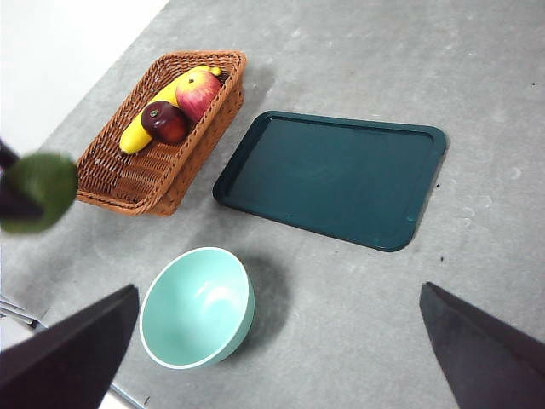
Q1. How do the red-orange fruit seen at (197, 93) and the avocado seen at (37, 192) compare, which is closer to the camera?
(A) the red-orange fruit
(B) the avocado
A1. B

